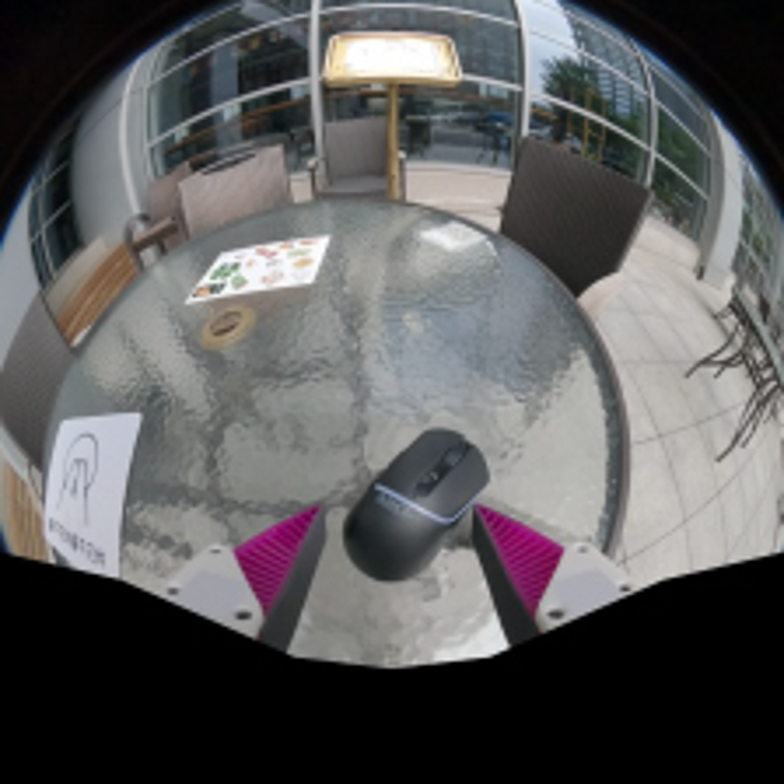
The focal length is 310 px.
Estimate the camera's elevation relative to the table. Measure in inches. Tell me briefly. The camera is at 8.6 in.
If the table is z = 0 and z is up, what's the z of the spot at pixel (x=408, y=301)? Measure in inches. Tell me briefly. Its height is 0.0 in.
